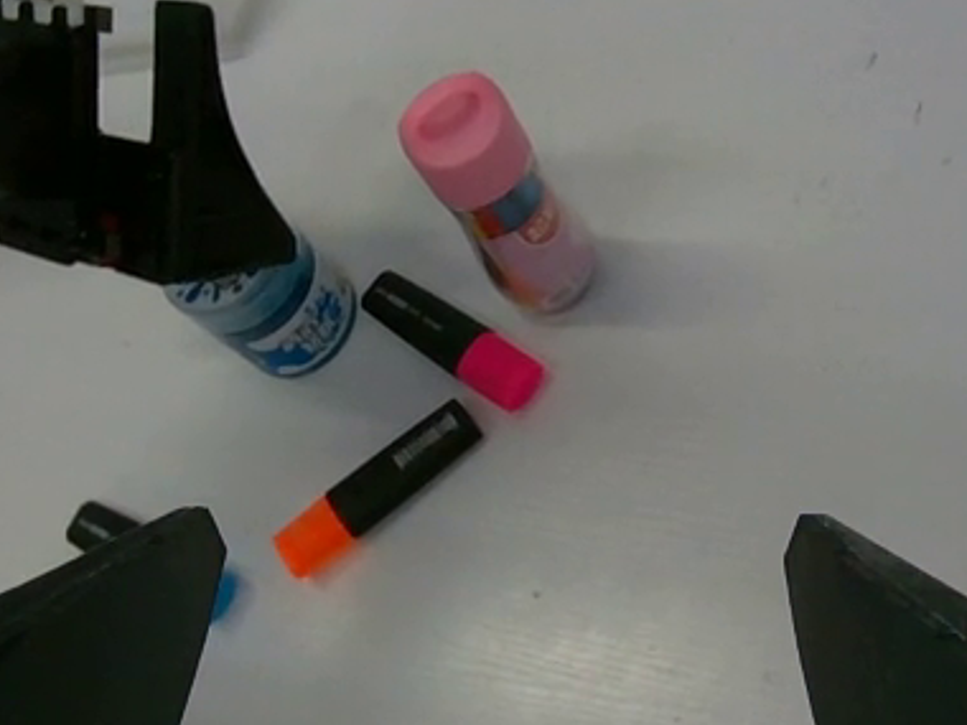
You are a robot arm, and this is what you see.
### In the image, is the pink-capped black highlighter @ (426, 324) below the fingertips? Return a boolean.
False.

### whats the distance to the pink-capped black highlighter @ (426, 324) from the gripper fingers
That's about 0.322m.

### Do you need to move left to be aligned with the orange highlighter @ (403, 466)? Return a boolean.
True

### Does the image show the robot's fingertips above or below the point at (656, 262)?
In the image, the robot's fingertips are below the point at (656, 262).

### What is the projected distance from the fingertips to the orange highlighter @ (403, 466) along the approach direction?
0.182m.

